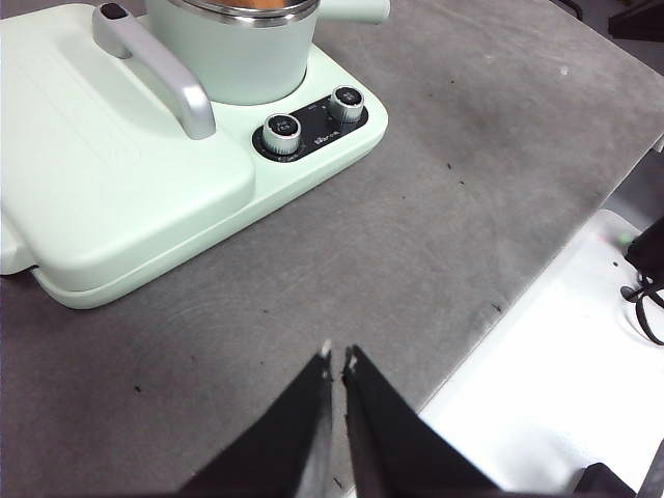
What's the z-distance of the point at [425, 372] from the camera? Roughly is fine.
about 398 mm

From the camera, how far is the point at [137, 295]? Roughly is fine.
about 380 mm

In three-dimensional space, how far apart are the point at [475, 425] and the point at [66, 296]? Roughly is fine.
about 318 mm

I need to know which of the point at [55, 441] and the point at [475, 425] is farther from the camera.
the point at [475, 425]

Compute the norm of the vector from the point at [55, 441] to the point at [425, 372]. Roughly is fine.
about 275 mm

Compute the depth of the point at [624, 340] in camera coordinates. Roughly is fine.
about 461 mm

